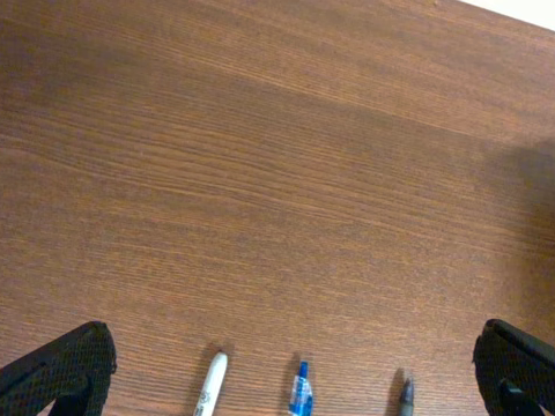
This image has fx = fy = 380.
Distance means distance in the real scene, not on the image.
Question: I'd like to know the distance between the point at (x=283, y=257) and the point at (x=234, y=229). Roughly is fine. Write numbers in words.
Answer: Four centimetres.

Question: Which of the two, the point at (x=222, y=296) or the point at (x=482, y=89), is further from the camera?
Answer: The point at (x=482, y=89).

Question: Tell which is farther away: the point at (x=234, y=229) or the point at (x=83, y=370).
Answer: The point at (x=234, y=229).

Question: If I'm looking through this camera, how far away is the point at (x=283, y=257)? Roughly is fine. Write numbers in words.
Answer: Twenty-eight centimetres.

Question: How far into the scene is the point at (x=522, y=243), counting from the camera? Roughly is fine. Write numbers in words.
Answer: Thirty-two centimetres.

Question: Where along the depth axis is the point at (x=242, y=93), counting from the camera? Roughly is fine. Write numbers in words.
Answer: Thirty-one centimetres.

